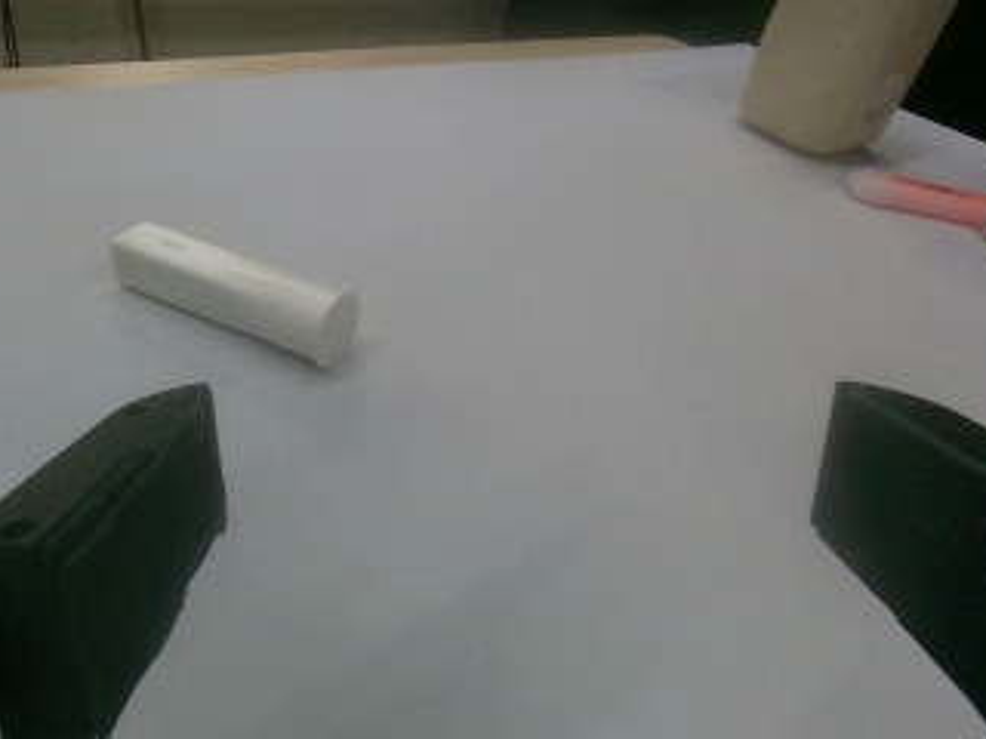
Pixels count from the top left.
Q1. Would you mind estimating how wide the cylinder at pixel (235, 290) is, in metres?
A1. 0.024

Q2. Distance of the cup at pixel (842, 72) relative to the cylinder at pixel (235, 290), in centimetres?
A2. 39.1

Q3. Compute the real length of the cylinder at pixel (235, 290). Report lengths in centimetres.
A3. 9.1

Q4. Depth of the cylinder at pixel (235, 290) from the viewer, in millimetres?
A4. 218

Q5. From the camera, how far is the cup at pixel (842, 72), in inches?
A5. 15.8

